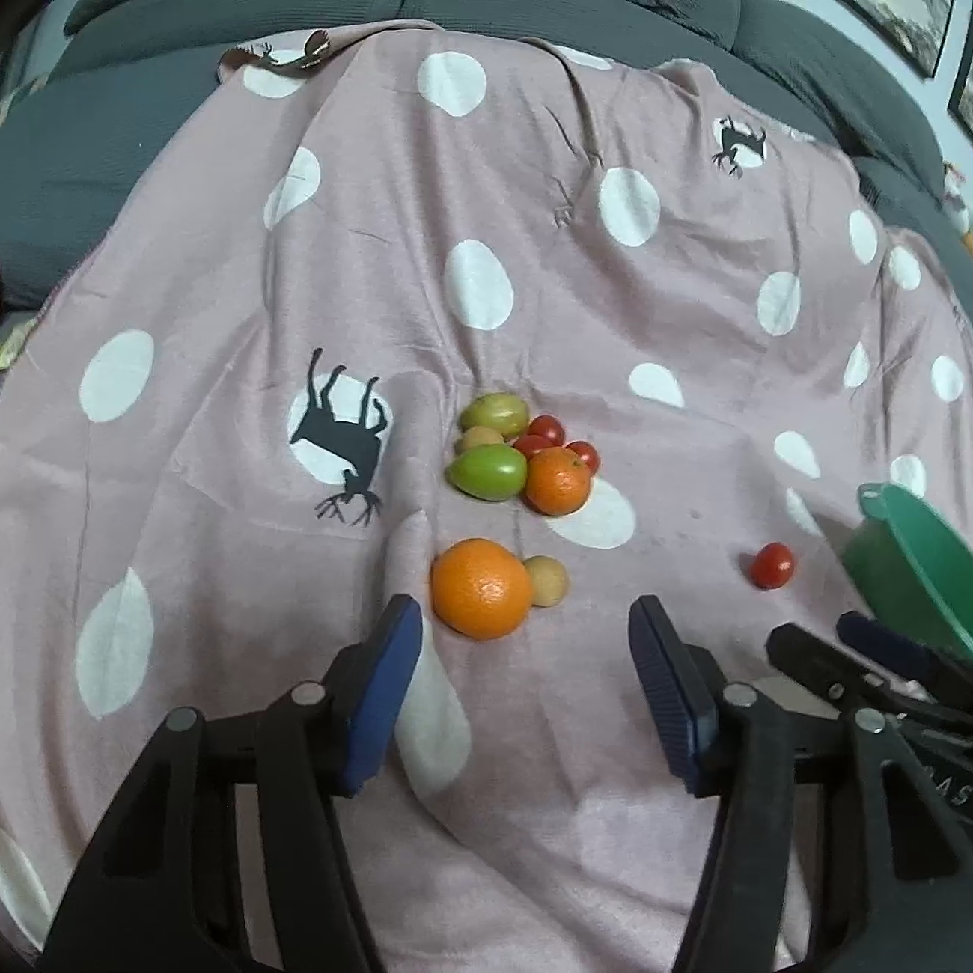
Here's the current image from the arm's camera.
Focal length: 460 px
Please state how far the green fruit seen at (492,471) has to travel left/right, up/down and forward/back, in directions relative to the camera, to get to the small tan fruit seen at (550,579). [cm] Right: 3.3 cm, down: 5.7 cm, back: 3.6 cm
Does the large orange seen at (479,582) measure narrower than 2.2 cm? No
